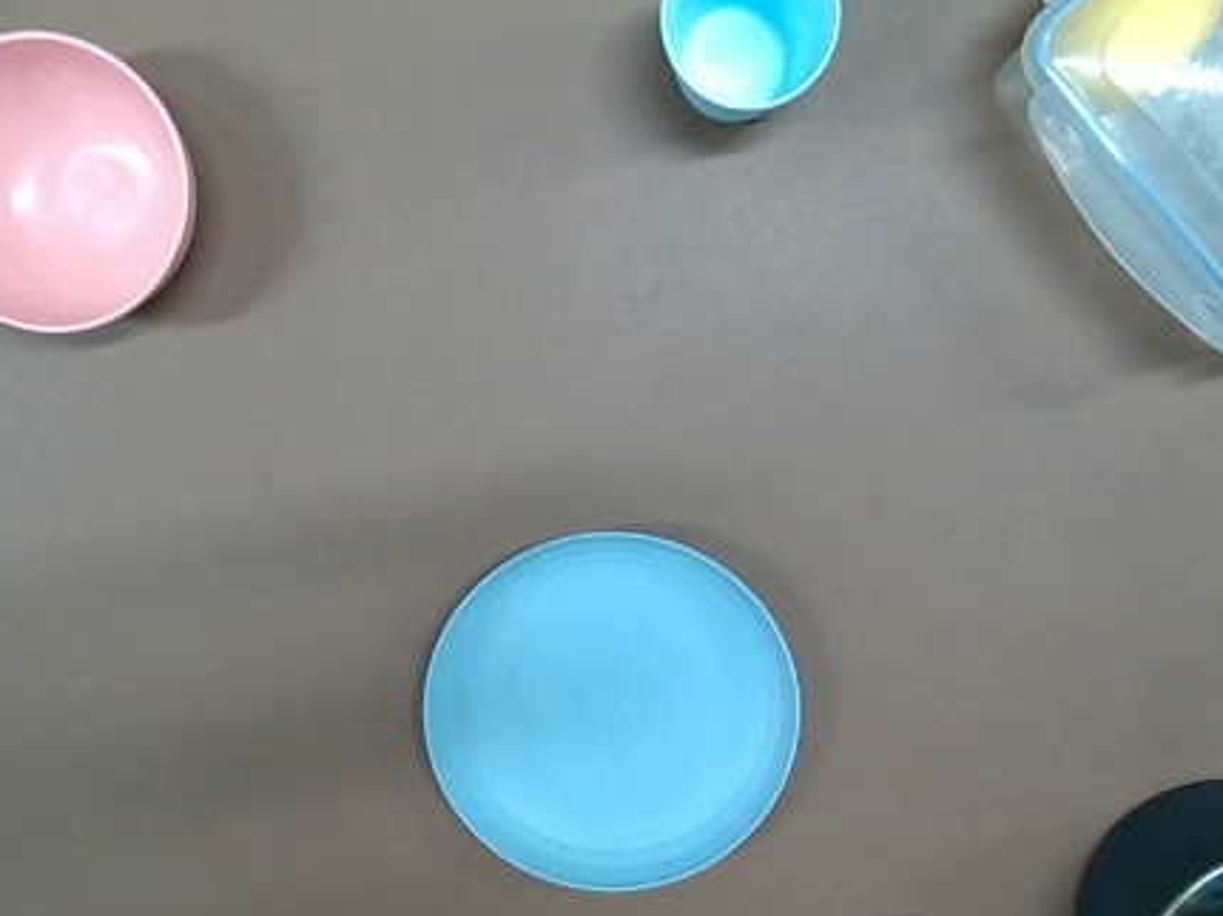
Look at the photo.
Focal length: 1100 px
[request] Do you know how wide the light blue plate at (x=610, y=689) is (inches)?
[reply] 7.9 in
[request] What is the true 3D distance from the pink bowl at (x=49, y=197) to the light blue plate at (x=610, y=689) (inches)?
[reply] 15.0 in
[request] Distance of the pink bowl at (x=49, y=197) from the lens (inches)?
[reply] 21.6 in
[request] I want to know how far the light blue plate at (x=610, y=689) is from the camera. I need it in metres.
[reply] 0.602 m
